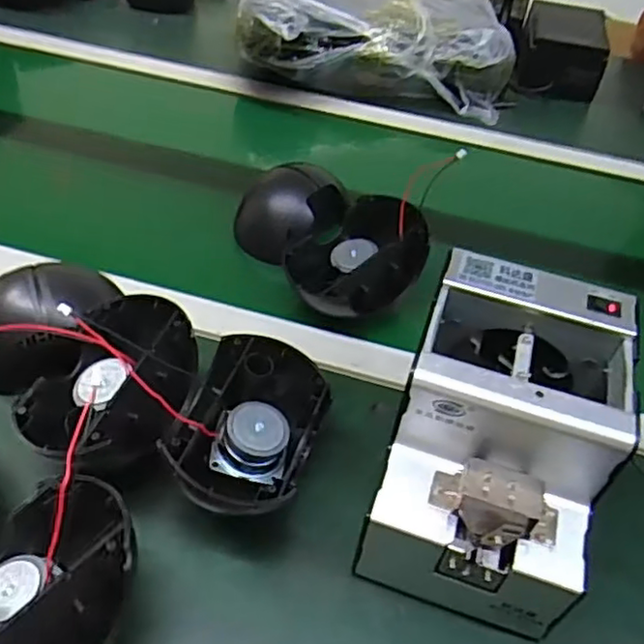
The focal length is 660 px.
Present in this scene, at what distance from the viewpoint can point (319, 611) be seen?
1.357ft

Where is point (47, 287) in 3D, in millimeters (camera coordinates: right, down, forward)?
(-205, -26, 490)

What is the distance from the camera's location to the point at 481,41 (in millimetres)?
883

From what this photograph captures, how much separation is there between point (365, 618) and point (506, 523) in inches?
4.64

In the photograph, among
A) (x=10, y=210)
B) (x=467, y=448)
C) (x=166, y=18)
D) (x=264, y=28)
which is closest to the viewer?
(x=467, y=448)

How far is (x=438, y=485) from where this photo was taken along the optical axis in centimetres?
38.4

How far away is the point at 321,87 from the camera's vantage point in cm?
88.6

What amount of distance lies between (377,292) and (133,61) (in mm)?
567

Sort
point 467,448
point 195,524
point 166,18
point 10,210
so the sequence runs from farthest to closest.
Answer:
point 10,210 > point 166,18 > point 195,524 > point 467,448

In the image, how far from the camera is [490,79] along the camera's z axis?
0.93m

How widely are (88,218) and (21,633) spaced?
0.94 meters

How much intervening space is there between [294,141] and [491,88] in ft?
0.95

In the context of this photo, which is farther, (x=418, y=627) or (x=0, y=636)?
(x=418, y=627)

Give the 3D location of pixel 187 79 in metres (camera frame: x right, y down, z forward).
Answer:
(-0.186, -0.334, 0.908)

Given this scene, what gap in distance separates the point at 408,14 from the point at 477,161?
1.391 ft

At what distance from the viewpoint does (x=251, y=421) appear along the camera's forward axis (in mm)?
445

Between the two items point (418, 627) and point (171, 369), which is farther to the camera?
point (171, 369)

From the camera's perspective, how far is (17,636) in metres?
0.33

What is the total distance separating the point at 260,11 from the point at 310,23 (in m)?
0.07

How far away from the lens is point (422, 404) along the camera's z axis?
0.38 m

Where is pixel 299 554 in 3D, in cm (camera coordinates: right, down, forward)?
(-1.5, 15.7, 44.3)

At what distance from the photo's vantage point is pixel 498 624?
1.317 ft

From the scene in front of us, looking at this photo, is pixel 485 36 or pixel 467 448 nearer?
pixel 467 448
